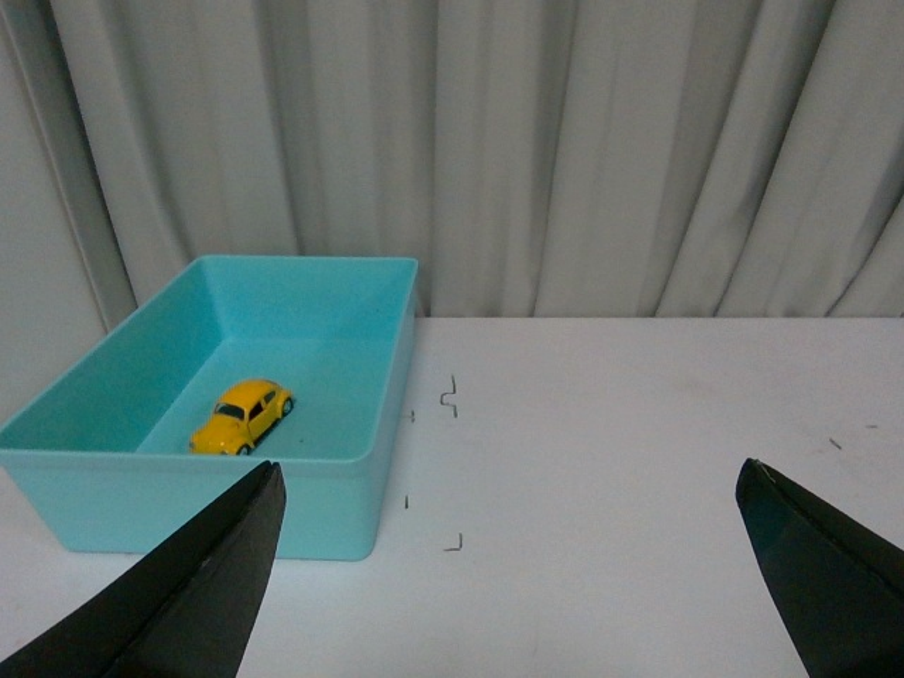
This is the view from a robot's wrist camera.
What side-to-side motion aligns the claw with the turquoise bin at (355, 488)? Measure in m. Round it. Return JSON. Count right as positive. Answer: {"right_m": -0.07}
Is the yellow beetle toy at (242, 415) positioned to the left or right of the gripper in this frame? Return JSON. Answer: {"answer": "left"}
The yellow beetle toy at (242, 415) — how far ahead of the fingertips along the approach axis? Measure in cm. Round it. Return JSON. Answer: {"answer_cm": 28}
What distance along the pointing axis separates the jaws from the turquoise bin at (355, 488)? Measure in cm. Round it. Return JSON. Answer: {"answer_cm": 17}
